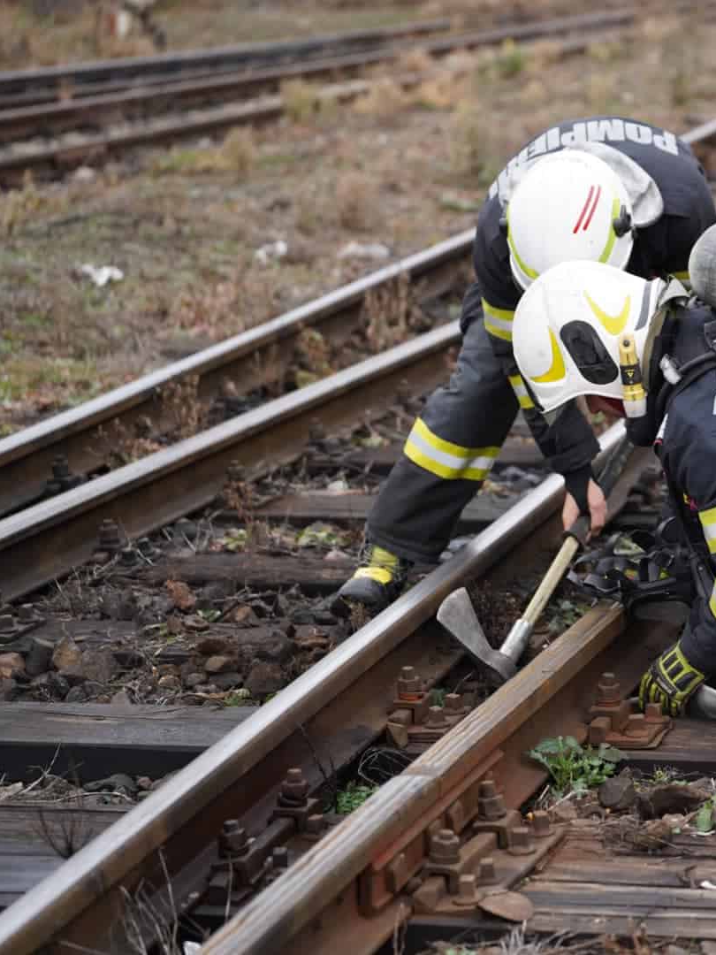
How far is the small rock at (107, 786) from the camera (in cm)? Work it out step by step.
Opposite edges: (83, 784), (137, 792)
Real span ~ 14.5 cm
Apparent span = sqrt((137 - 83)**2 + (792 - 784)**2) = 55 px
Focal length ~ 3210 px
Distance = focal length * real span / apparent span = 3210 * 14.5 / 55 = 846.3 cm
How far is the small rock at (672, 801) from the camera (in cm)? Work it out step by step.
Opposite edges: (637, 805), (708, 794)
Real span ~ 18.3 cm
Apparent span = sqrt((708 - 637)**2 + (805 - 794)**2) = 72 px
Distance = focal length * real span / apparent span = 3210 * 18.3 / 72 = 815.9 cm
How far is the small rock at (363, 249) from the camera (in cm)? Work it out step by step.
Opposite edges: (339, 249), (390, 252)
Real span ~ 32.1 cm
Apparent span = sqrt((390 - 339)**2 + (252 - 249)**2) = 51 px
Distance = focal length * real span / apparent span = 3210 * 32.1 / 51 = 2020.4 cm
